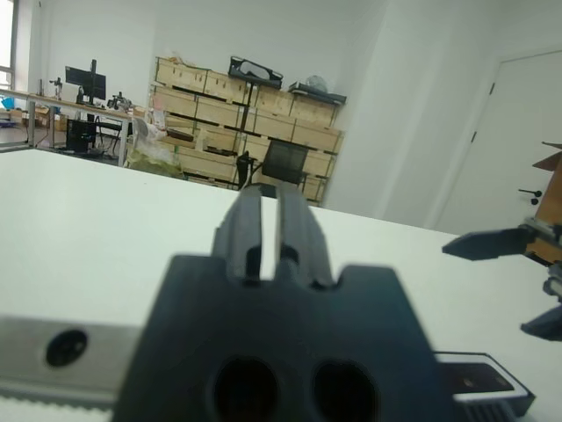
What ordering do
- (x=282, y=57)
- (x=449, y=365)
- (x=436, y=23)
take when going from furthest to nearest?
(x=282, y=57)
(x=436, y=23)
(x=449, y=365)

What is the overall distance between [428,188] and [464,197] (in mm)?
426

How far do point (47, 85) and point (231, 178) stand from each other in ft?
8.972

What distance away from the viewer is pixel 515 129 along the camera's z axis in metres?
2.214

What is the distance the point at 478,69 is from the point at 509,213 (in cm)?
159.3

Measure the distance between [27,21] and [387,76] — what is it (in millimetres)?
4567

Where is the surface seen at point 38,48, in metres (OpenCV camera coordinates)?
(-3.046, -2.173, 3.303)

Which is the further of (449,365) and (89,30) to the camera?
(89,30)

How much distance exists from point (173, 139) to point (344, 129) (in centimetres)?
197.7

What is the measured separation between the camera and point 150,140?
2129mm

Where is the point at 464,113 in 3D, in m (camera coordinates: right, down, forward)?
(2.117, -1.064, 2.758)

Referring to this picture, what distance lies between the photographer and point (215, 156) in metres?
3.048

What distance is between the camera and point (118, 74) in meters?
3.380

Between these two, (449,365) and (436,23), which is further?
(436,23)

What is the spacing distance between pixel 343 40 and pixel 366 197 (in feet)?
6.370

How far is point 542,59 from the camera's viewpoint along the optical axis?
2.053 meters

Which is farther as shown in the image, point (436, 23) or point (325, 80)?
point (325, 80)

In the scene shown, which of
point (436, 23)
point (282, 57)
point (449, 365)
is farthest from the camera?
point (282, 57)

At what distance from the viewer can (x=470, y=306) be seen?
1.189ft

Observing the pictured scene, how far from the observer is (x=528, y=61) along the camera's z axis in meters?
2.184

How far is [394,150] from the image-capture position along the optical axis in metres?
2.891

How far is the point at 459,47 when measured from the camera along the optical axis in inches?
102.74

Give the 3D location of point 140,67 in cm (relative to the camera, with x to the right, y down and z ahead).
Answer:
(-166.5, -189.2, 335.1)
